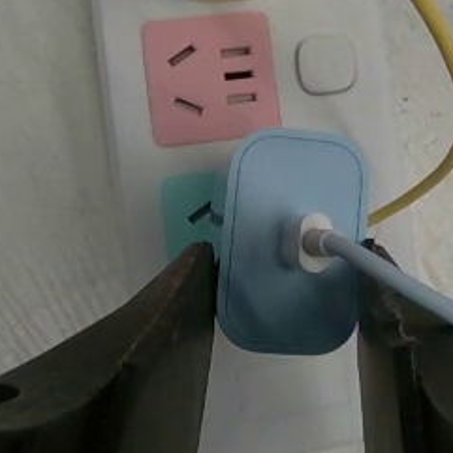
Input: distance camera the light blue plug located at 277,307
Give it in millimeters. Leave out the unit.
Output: 138
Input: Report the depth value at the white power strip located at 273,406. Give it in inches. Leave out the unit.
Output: 7.7
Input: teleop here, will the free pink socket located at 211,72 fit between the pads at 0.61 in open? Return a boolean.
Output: false
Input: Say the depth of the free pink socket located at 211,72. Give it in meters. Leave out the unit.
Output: 0.193
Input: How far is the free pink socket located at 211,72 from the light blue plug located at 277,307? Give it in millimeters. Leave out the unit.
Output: 79
